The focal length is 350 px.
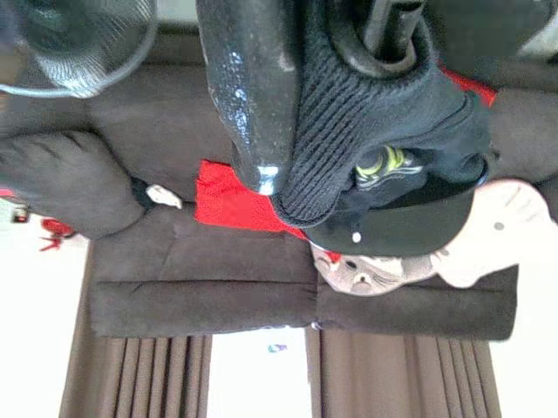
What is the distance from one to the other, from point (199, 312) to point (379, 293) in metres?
0.662

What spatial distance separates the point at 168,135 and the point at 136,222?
47.2cm

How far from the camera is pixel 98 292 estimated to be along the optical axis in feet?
4.091

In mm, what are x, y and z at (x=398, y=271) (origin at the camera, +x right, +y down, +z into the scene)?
(409, 191, 1176)

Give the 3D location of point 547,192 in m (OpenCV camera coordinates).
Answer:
(0.808, -0.069, 1.023)

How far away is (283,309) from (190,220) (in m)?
0.488

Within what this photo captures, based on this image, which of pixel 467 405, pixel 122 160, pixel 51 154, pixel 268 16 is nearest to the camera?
pixel 268 16

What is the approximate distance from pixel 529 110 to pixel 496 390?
4.202 feet

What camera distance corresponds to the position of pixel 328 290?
1.331 metres

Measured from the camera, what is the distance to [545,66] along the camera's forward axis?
0.942 metres

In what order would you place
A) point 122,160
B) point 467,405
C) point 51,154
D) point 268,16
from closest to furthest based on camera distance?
point 268,16 → point 51,154 → point 122,160 → point 467,405

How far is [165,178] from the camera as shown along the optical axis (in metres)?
1.056

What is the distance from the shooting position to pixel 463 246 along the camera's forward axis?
1.100 meters

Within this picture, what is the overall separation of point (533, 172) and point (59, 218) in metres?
1.416

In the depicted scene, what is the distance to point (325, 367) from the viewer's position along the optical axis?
57.49 inches

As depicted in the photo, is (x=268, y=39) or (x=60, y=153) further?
(x=60, y=153)

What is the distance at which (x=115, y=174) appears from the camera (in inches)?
37.86

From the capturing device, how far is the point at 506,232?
41.17 inches

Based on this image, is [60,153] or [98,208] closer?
[60,153]

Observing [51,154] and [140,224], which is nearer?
[51,154]

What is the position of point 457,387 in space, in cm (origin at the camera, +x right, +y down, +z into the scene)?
(78.8, 76.5, 150.8)

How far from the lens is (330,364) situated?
145.5 centimetres

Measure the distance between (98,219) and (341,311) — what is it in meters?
0.912
